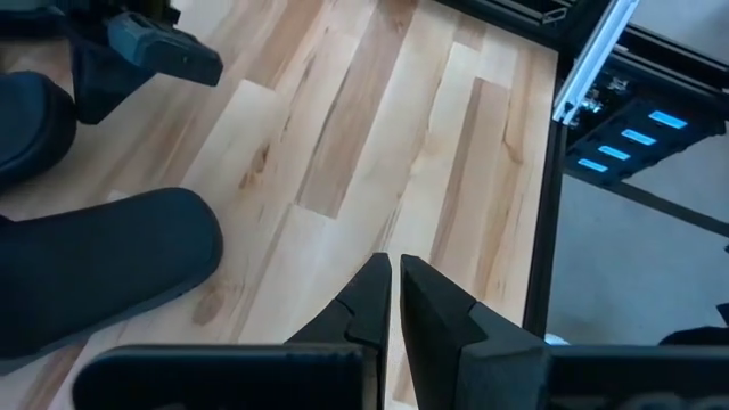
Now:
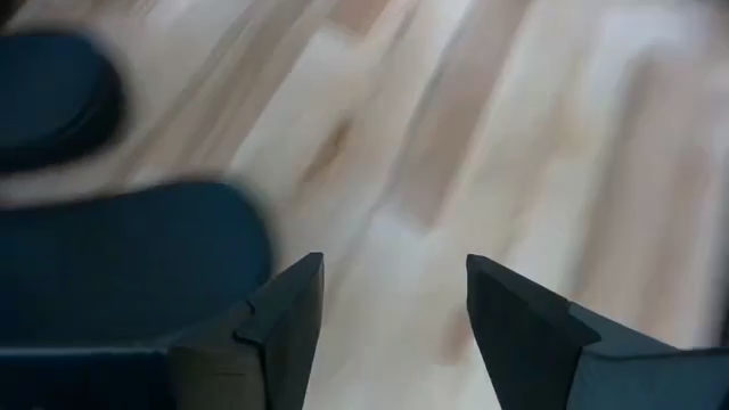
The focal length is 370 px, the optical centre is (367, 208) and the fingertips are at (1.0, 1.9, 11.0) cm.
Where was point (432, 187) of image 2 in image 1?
[332, 186]
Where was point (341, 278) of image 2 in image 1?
[270, 258]
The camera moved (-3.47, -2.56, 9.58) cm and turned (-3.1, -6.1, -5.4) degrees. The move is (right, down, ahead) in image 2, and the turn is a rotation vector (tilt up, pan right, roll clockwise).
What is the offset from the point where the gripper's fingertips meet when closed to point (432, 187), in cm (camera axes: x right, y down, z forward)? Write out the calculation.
Match in image 1: (332, 186)
Lens distortion: small
Without the rotation = (332, 186) rotated by (3.1, 6.1, 5.4) degrees = (375, 165)
Disparity in x = 375 − 432 = -57 px
Pixels from centre = 375 − 367 = 8 px
Depth = (focal length × move right − pixels from centre × move ahead) / disparity = (370 × (-3.47) − 8 × 9.58) / (-57) = (-1283.9 − 76.64) / (-57) = -1360.54 / (-57) = 23.9 cm
Right of the camera = (x − centre x) × depth / focal length = (432 − 367) × 23.9 / 370 = 4.2 cm
Down from the camera = (y − centre y) × depth / focal length = (187 − 208) × 23.9 / 370 = -1.4 cm
From the fingertips = (right, down, depth) − fingertips = (4.2, -1.4, 23.9) − (1.0, 1.9, 11.0) = (3.2, -3.3, 12.9) cm
Between the fingers? no
